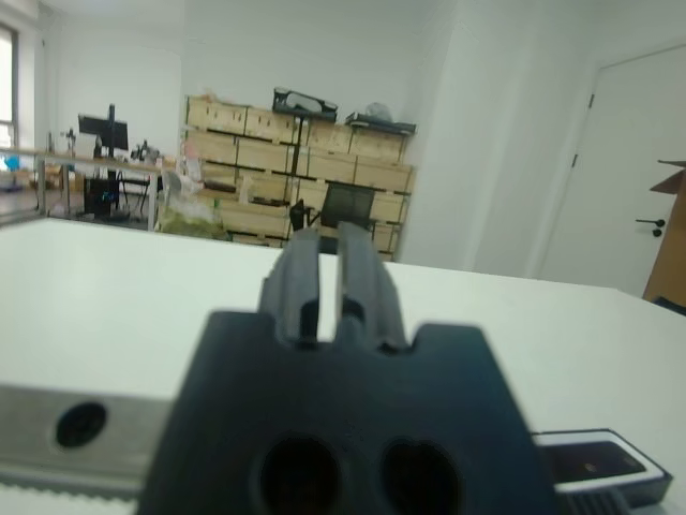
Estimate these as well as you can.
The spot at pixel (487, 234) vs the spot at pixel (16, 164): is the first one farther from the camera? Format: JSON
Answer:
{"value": false}
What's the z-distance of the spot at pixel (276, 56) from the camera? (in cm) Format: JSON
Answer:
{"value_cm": 316}
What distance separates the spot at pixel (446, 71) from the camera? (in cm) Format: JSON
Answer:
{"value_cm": 268}
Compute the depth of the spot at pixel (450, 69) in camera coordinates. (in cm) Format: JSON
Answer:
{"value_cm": 269}
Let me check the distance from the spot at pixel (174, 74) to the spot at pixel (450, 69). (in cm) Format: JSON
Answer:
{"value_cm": 283}
